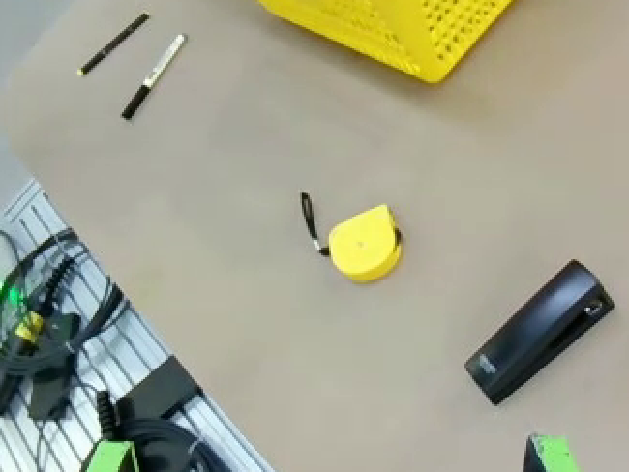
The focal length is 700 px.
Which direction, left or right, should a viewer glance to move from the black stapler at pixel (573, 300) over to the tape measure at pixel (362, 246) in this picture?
Left

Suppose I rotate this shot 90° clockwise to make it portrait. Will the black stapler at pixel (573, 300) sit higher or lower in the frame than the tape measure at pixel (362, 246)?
Lower

